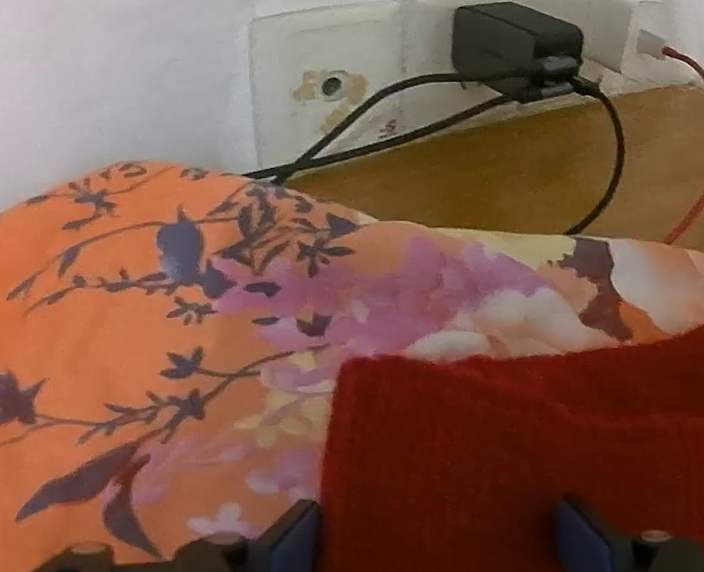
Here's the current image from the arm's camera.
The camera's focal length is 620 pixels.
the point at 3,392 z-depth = 0.218 m
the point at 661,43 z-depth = 0.337 m
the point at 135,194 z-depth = 0.259 m
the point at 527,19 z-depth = 0.315 m
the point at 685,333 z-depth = 0.232 m
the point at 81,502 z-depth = 0.192 m
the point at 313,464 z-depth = 0.208 m
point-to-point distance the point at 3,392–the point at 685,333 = 0.278 m
